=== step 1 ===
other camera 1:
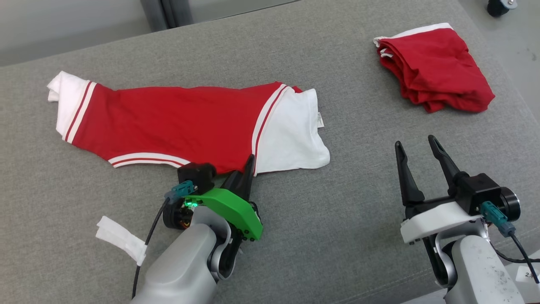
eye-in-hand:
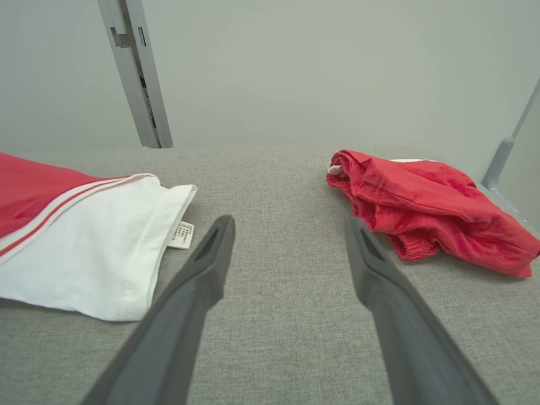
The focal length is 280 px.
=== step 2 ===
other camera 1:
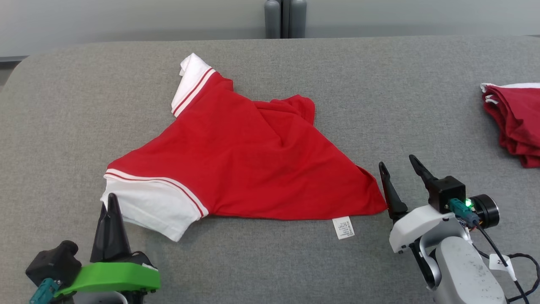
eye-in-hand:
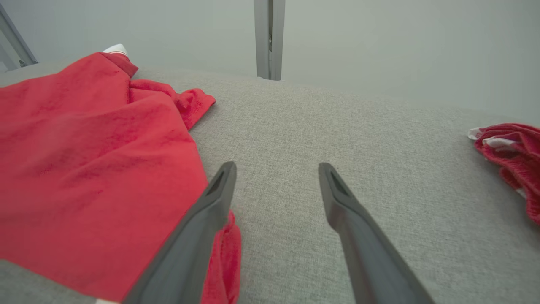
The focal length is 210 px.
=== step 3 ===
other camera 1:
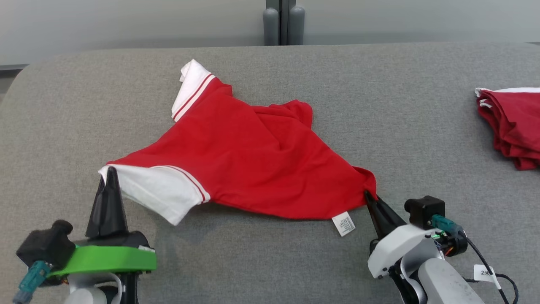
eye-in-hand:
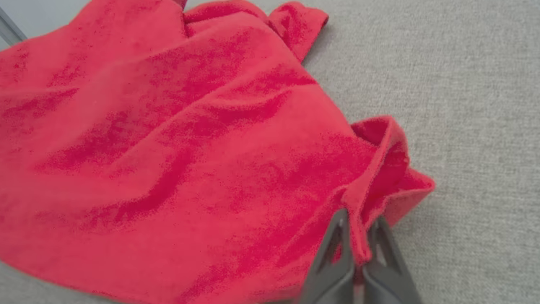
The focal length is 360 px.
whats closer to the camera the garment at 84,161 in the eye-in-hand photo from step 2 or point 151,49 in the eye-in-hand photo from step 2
the garment at 84,161 in the eye-in-hand photo from step 2
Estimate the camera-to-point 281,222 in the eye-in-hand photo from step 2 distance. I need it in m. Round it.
about 0.15 metres
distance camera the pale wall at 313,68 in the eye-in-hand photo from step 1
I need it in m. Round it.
about 0.63 metres
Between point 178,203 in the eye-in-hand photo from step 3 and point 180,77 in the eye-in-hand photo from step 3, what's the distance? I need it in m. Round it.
about 0.07 metres
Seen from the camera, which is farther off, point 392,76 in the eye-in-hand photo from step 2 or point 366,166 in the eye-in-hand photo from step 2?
point 392,76 in the eye-in-hand photo from step 2
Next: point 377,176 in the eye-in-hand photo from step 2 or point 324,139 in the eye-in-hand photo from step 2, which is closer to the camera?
point 377,176 in the eye-in-hand photo from step 2
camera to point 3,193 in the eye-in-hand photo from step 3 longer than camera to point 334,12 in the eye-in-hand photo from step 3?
no
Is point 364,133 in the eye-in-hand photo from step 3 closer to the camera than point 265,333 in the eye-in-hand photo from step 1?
yes
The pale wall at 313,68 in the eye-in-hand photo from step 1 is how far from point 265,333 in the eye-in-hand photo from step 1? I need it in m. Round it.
about 0.61 metres
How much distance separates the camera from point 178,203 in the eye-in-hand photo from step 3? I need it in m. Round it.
about 0.17 metres
